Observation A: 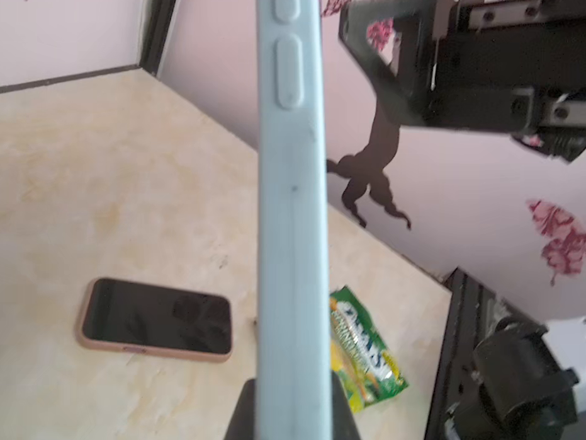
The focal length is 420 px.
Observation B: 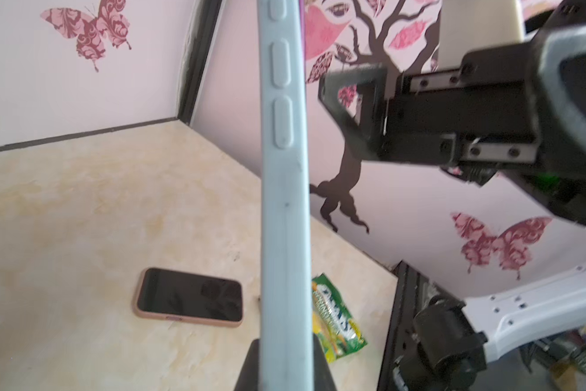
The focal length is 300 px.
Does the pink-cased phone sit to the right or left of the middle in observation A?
left
